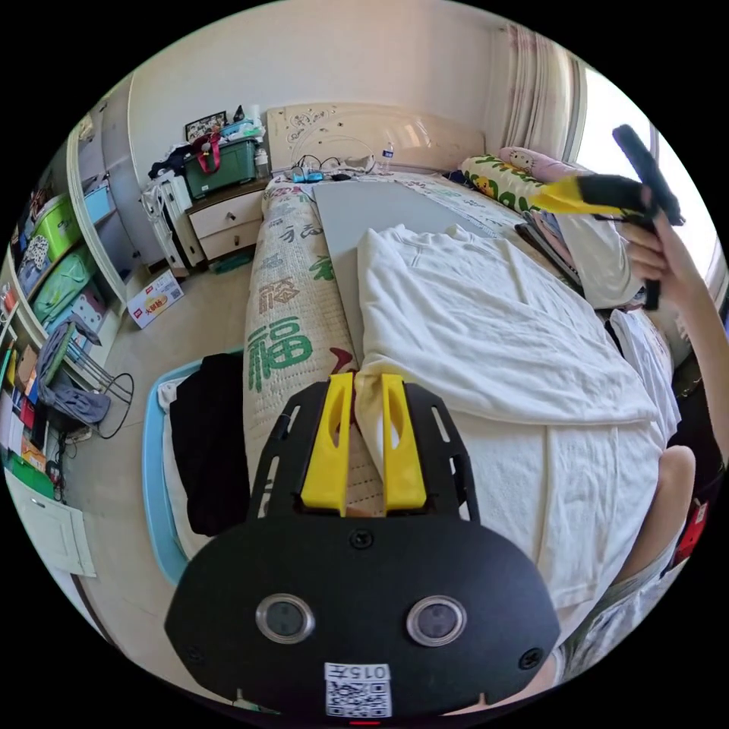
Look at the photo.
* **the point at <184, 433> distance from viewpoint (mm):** 362
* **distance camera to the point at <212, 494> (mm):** 295
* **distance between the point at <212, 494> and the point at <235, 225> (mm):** 1454
